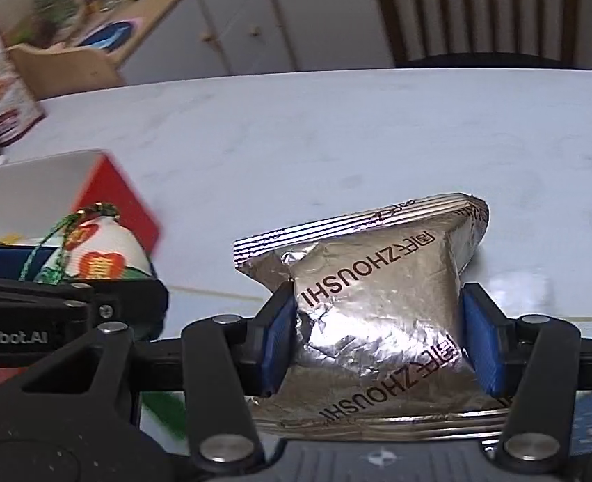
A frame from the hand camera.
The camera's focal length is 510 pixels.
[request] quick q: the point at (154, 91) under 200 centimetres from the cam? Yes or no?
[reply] yes
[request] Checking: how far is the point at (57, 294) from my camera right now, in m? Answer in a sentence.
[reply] The camera sees the point at (57, 294) at a depth of 0.165 metres.
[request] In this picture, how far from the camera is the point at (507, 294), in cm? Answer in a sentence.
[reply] In camera coordinates, the point at (507, 294) has a depth of 33.8 centimetres.
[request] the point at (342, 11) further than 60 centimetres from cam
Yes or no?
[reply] yes
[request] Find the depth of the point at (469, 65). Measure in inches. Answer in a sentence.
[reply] The z-distance from the camera to the point at (469, 65) is 41.0 inches.
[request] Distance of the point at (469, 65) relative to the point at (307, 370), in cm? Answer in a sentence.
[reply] As the crow flies, the point at (307, 370) to the point at (469, 65) is 106.6 centimetres.
